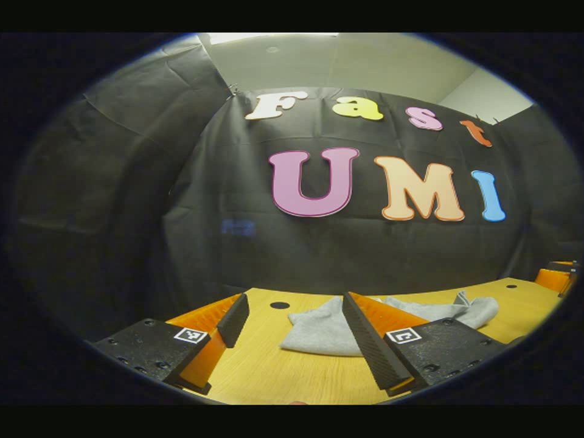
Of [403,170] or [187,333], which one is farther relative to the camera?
[403,170]

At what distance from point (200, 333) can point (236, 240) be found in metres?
0.61

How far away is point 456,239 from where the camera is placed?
505 mm

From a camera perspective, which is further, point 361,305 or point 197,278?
point 197,278

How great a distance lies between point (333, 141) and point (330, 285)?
1.893 feet

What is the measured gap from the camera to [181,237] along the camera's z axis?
656 millimetres

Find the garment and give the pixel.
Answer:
(324, 331)

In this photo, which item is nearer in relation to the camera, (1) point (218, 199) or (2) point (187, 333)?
(2) point (187, 333)

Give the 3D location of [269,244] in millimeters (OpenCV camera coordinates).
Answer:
(-76, 97, 635)

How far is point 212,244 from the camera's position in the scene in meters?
0.66

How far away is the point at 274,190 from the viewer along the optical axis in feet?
2.11

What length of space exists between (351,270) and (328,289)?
10.5cm

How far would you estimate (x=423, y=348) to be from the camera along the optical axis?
0.143 feet

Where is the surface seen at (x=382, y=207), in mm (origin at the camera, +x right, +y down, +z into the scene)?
(298, -43, 589)

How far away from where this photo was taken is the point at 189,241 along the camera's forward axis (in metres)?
0.65

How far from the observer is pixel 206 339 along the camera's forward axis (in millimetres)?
62

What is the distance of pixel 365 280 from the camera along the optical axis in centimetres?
57.3

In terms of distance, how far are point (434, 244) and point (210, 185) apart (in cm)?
86.2
